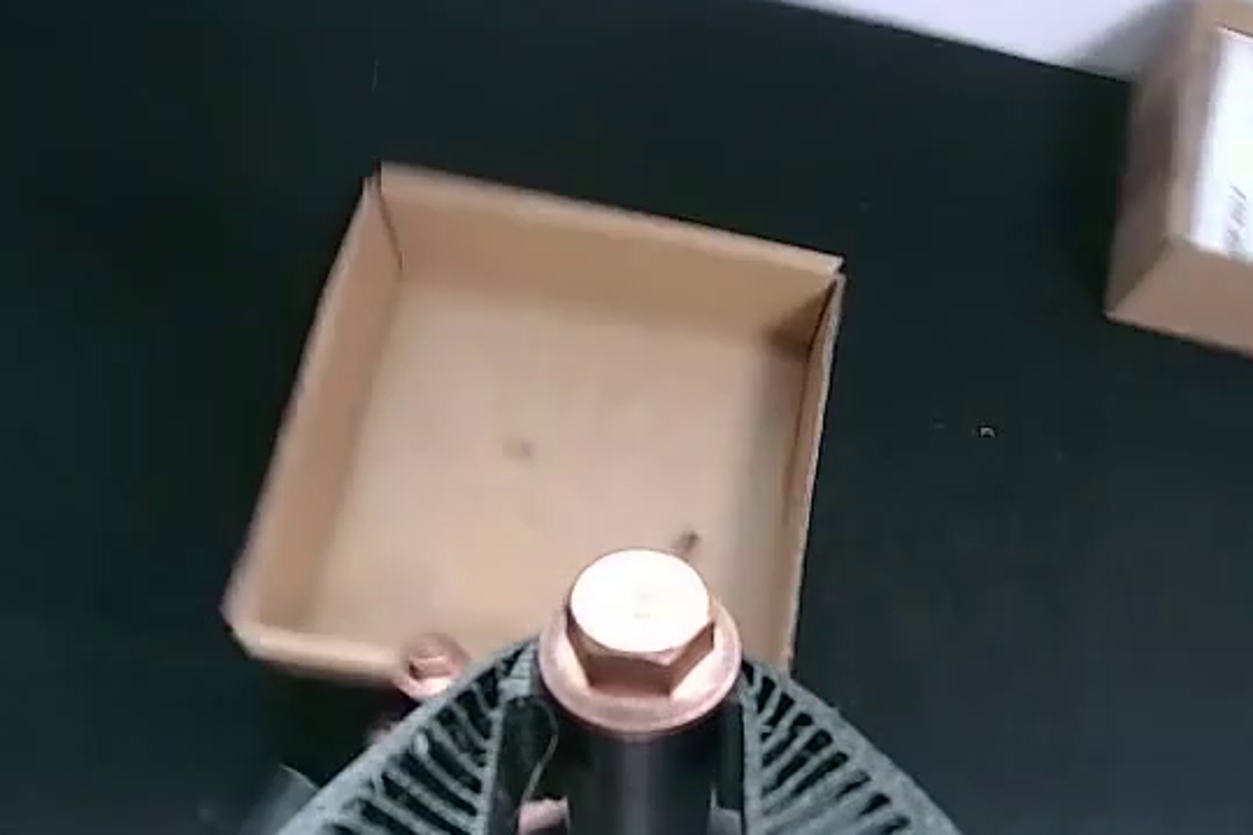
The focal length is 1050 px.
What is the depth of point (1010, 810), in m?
0.33
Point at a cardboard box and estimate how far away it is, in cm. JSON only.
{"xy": [547, 384], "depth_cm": 37.3}
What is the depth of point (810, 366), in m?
0.38
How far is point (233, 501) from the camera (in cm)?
35.6
